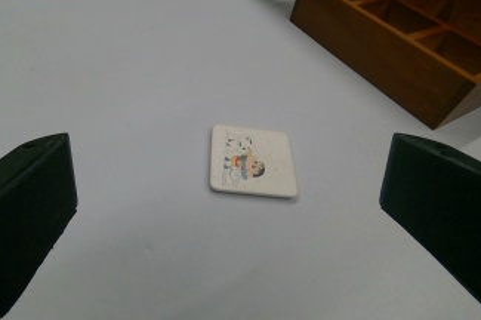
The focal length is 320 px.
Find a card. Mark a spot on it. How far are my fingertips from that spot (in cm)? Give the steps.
Where the fingertips would meet: pixel (236, 148), depth ≈ 11.2 cm
Card: pixel (252, 169), depth ≈ 21.5 cm
Forward = object depth - fingertip depth = 21.5 - 11.2 = 10.3 cm
Right of the fingertips ≈ 2.0 cm
Down from the fingertips ≈ 1.6 cm
Total distance = √(forward² + right² + down²) = √(10.3² + 2.0² + 1.6²) = 10.6 cm
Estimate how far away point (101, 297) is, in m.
0.154
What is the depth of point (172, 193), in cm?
19.8
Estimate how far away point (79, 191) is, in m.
0.190
